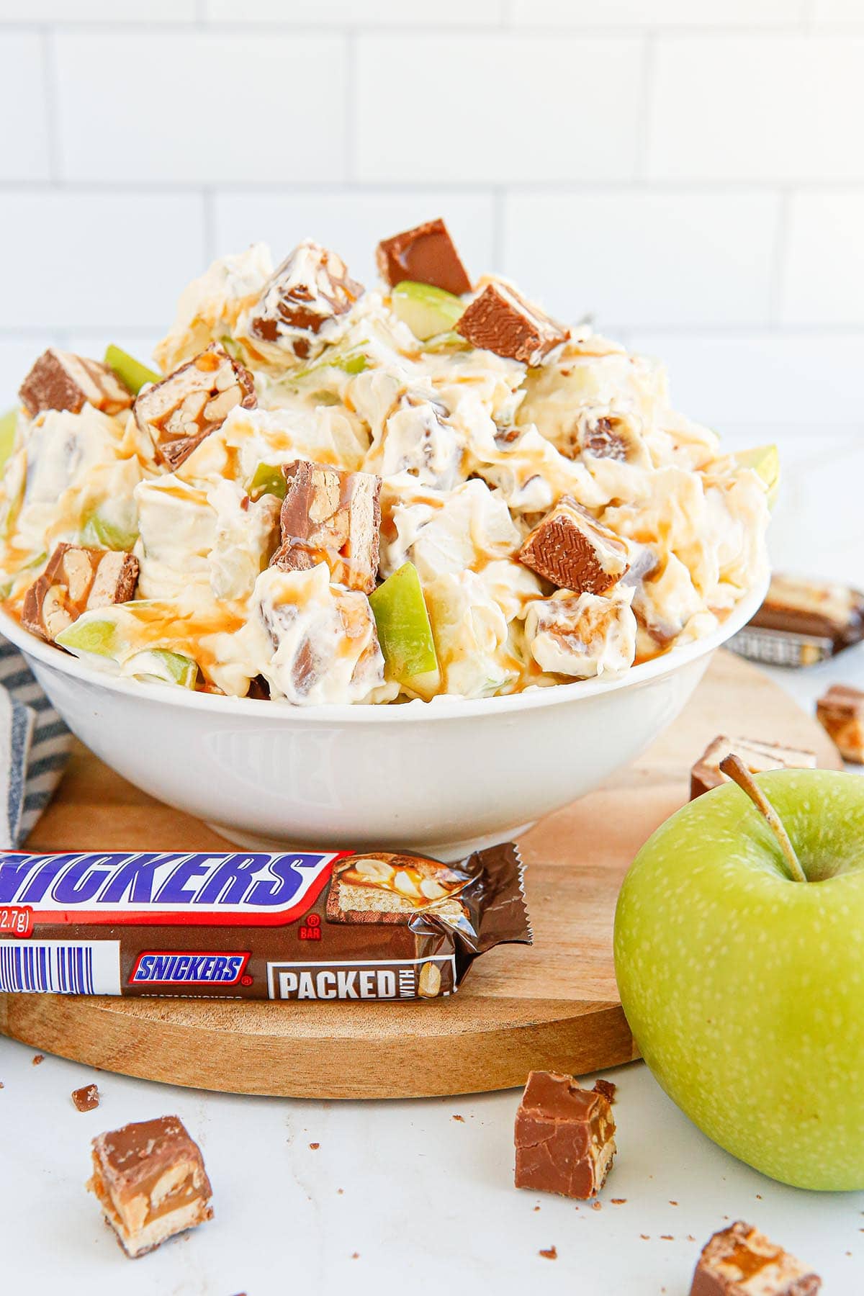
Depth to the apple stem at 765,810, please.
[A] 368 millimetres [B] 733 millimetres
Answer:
[A] 368 millimetres
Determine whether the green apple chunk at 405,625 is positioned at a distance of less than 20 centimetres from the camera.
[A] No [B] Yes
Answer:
[A] No
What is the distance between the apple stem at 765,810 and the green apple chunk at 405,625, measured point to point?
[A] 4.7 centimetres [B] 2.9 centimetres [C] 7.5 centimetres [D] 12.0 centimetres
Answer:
[C] 7.5 centimetres
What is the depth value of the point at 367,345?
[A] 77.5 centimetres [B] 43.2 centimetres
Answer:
[B] 43.2 centimetres
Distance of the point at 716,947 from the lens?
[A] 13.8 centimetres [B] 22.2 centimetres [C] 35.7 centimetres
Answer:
[C] 35.7 centimetres
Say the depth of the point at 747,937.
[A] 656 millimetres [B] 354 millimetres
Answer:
[B] 354 millimetres
